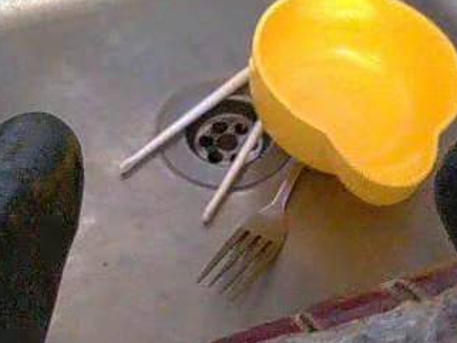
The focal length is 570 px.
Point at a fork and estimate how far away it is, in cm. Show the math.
Location: (255, 244)
Endpoints: (247, 221), (281, 248)
Apparent span = √((281 − 247)² + (248 − 221)²) = 43 px
Real span ≈ 2.2 cm
Depth = focal length × real span ÷ apparent span = 570 × 2.2 ÷ 43 = 29.2 cm
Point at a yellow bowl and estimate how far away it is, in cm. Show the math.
Location: (356, 77)
Endpoints: (262, 16), (437, 143)
Apparent span = √((437 − 262)² + (143 − 16)²) = 216 px
Real span ≈ 10.3 cm
Depth = focal length × real span ÷ apparent span = 570 × 10.3 ÷ 216 = 27.2 cm
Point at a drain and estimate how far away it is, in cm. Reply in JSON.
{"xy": [201, 155], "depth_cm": 31.8}
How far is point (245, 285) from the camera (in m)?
0.274
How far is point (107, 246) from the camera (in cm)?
28.6
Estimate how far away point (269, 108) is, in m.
0.266
